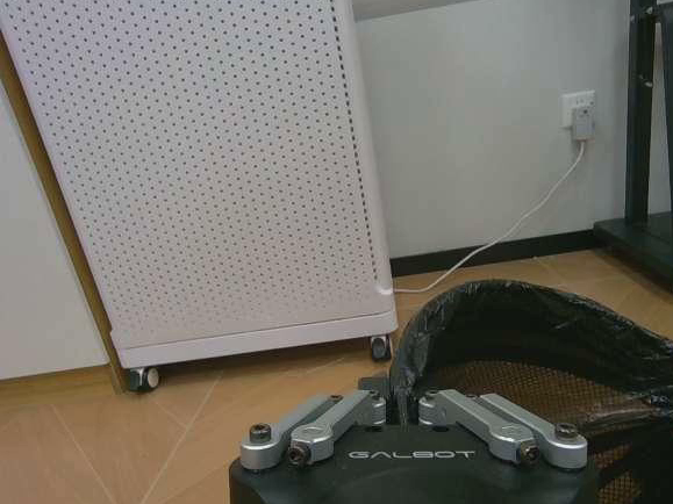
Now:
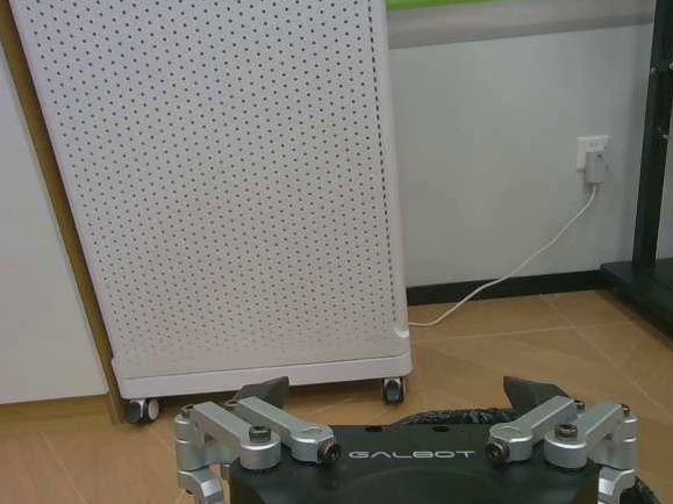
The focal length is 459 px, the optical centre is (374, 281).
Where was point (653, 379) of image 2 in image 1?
[641, 325]
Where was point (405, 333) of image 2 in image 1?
[388, 291]
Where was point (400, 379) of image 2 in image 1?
[386, 336]
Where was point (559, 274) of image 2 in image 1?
[553, 235]
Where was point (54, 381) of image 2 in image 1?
[58, 357]
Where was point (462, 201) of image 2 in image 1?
[449, 168]
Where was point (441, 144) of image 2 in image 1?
[424, 112]
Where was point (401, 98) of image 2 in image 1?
[381, 68]
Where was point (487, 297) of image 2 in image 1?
[479, 263]
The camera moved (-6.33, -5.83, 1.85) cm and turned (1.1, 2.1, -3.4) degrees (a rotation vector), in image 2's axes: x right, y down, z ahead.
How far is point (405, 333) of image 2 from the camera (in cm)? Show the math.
Same point in image 1: (388, 291)
Lens distortion: small
With the camera's turn undone = (388, 291) rotated by (-1.1, -2.1, 3.4) degrees = (370, 300)
Parallax in x = 370 - 405 = -35 px
Pixels from centre = 370 - 374 = -4 px
Depth = (focal length * move right - pixels from centre * move ahead) / parallax = (459 * (-6.33) - (-4) * 1.85) / (-35) = (-2905.47 - (-7.4)) / (-35) = -2898.07 / (-35) = 82.8 cm
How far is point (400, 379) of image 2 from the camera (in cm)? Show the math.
Same point in image 1: (386, 336)
Lens distortion: small
With the camera's turn undone = (386, 336) rotated by (-1.1, -2.1, 3.4) degrees = (366, 345)
Parallax in x = 366 - 400 = -34 px
Pixels from centre = 366 - 374 = -8 px
Depth = (focal length * move right - pixels from centre * move ahead) / parallax = (459 * (-6.33) - (-8) * 1.85) / (-34) = (-2905.47 - (-14.8)) / (-34) = -2890.67 / (-34) = 85.0 cm
